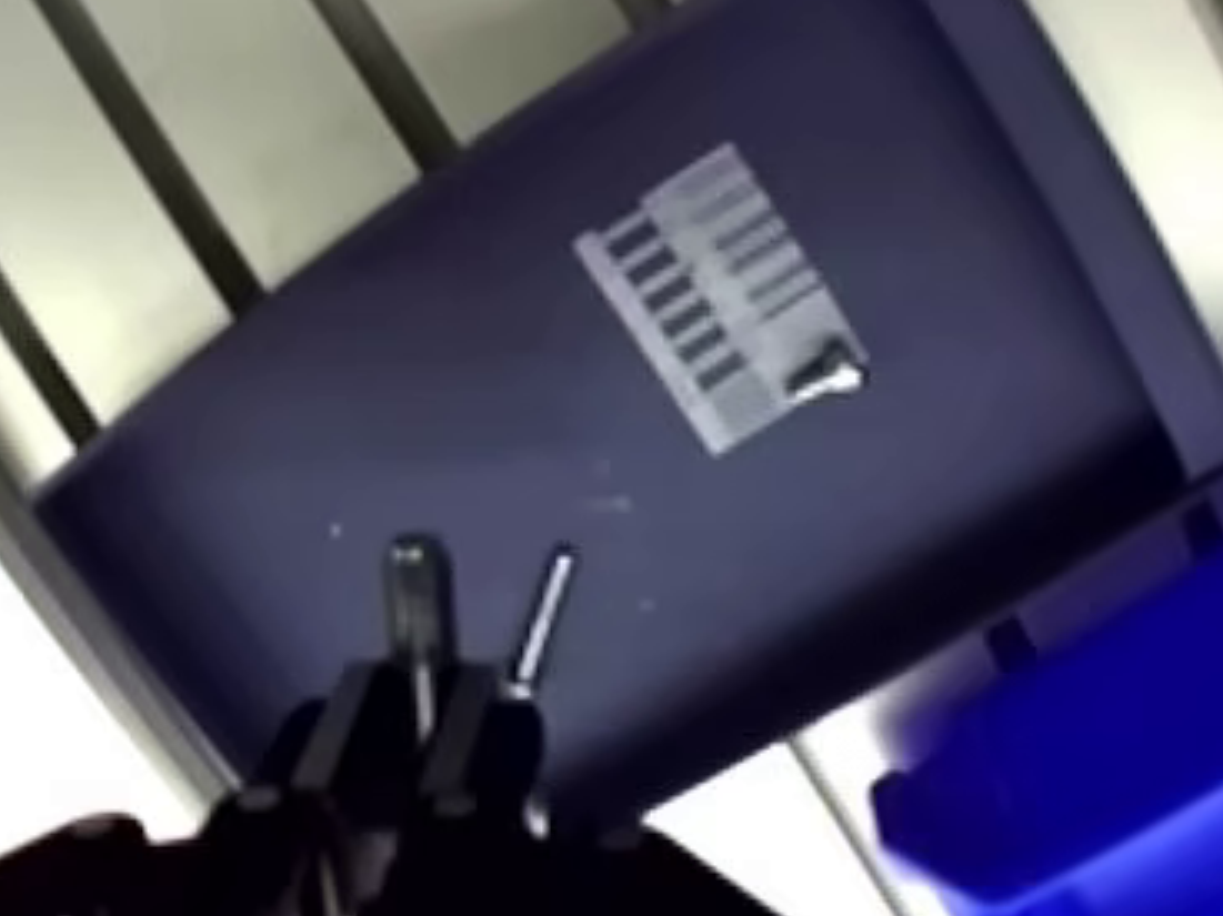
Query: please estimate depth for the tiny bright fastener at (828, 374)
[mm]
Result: 237 millimeters, roughly.
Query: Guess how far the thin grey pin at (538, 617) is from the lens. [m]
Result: The camera is 0.261 meters from the thin grey pin at (538, 617).
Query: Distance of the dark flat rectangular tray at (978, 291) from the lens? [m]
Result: Estimated at 0.237 meters.
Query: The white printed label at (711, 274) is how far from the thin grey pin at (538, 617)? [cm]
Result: That's roughly 7.8 centimeters.
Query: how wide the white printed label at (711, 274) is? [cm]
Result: 3.6 centimeters, roughly.
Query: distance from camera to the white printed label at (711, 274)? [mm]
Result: It's 238 millimeters away.
